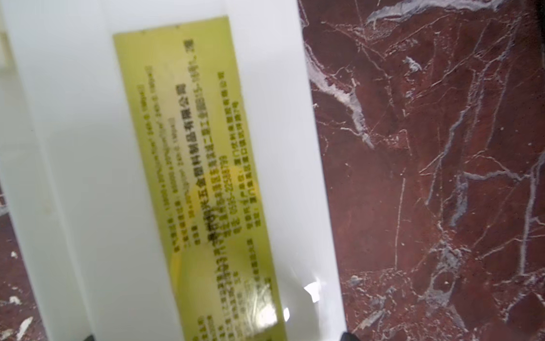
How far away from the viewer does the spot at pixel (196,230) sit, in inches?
3.4 inches.

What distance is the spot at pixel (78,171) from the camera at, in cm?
7.2 centimeters.

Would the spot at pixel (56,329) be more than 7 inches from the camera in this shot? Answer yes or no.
No.

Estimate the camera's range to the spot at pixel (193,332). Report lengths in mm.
91 millimeters.

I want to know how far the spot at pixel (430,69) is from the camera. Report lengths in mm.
244 millimeters.

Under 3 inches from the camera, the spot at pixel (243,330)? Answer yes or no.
No.

